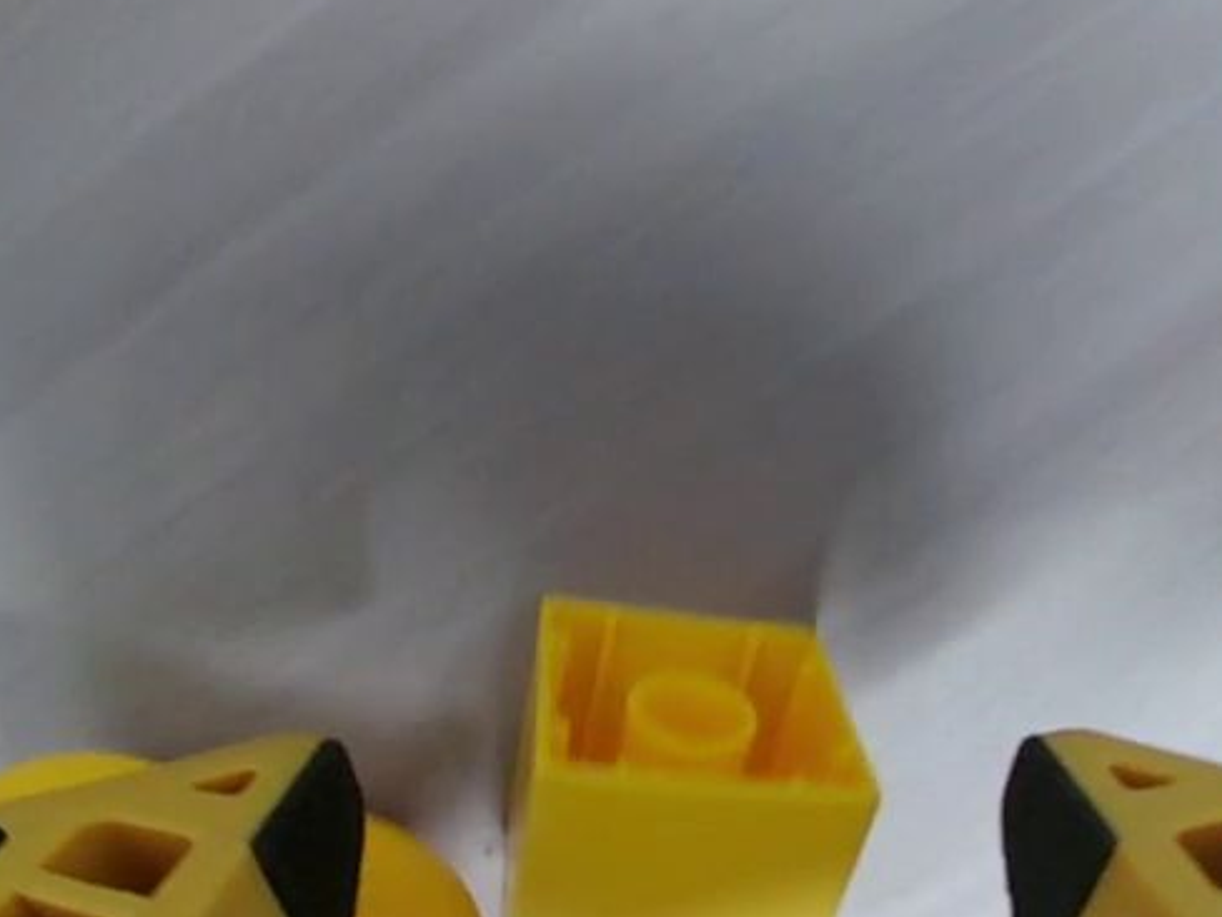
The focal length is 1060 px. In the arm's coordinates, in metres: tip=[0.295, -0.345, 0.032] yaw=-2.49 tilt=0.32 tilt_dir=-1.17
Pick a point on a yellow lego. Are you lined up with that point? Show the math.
Yellow lego: at (694, 805)
Spot straight below the gripper: (673, 820)
Gap right in the image ≈ 0.001 m
Gap up in the image ≈ 0.009 m
Image right, in the arm's axes = (cos(yaw), sin(yaw)) = (cos(-2.49), sin(-2.49)) = (-0.795, -0.606)
Image up, in the arm's axes = (-sin(yaw), cos(yaw)) = (0.606, -0.795)
Move = gap right × image right + gap up × image up = 0.001 × (-0.795, -0.606) + 0.009 × (0.606, -0.795) = (0.005, -0.008) m
Target = tip + move = (0.295, -0.345) + (0.005, -0.008) = (0.300, -0.353) m
Distance to move = √(0.005² + (-0.008)²) = 0.009 m
Lined up (within 0.02 m)? 0.009 < 0.02, so yes
